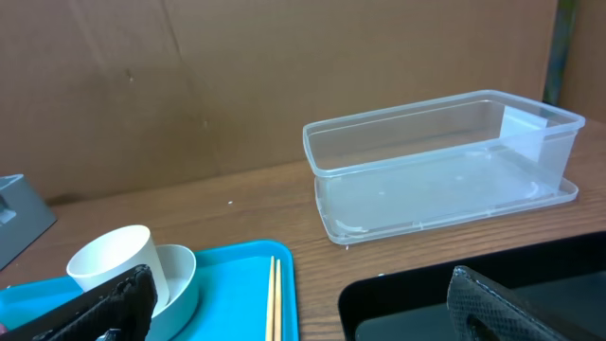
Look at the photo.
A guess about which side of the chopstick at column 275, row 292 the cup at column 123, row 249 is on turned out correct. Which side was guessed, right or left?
Left
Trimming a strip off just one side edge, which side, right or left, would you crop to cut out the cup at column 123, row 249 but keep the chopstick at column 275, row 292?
Left
